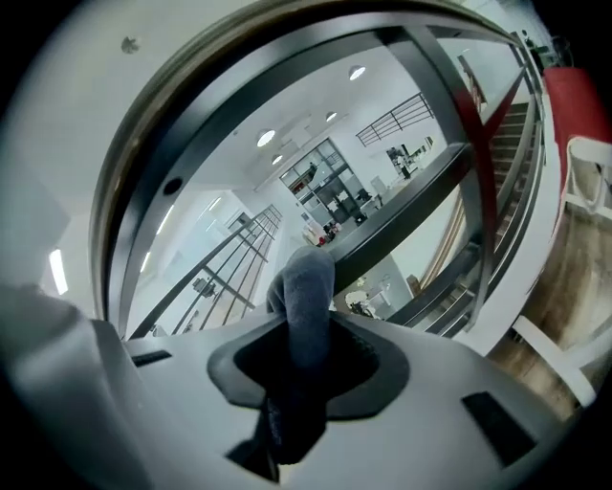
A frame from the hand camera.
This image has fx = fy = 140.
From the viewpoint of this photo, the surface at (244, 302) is 175.0 cm away.
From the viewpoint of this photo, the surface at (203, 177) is 260.2 cm away.
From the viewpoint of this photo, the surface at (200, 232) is 471.8 cm away.
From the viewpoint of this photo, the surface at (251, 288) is 209.0 cm away.
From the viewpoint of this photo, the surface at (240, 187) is 481.3 cm away.
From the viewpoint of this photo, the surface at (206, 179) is 269.4 cm away.
